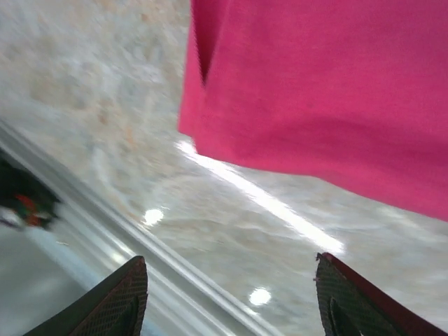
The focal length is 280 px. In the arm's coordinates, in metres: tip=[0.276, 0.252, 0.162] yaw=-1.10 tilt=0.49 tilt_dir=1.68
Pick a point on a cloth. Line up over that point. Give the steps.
Cloth: at (327, 90)
Spot straight below the gripper: (308, 169)
Offset right in the picture ≈ 0.007 m
Offset up in the picture ≈ 0.057 m
Picture right, in the arm's axes = (cos(yaw), sin(yaw)) = (cos(-1.10), sin(-1.10)) = (0.454, -0.891)
Picture up, in the arm's axes = (-sin(yaw), cos(yaw)) = (0.891, 0.454)
Move = offset right × picture right + offset up × picture up = 0.007 × (0.454, -0.891) + 0.057 × (0.891, 0.454) = (0.054, 0.020) m
Target = tip + move = (0.276, 0.252) + (0.054, 0.020) = (0.330, 0.272) m
Length of the move = √(0.054² + 0.020²) = 0.058 m
Lined up before moving (within 0.02 m)? 0.058 ≥ 0.02, so no
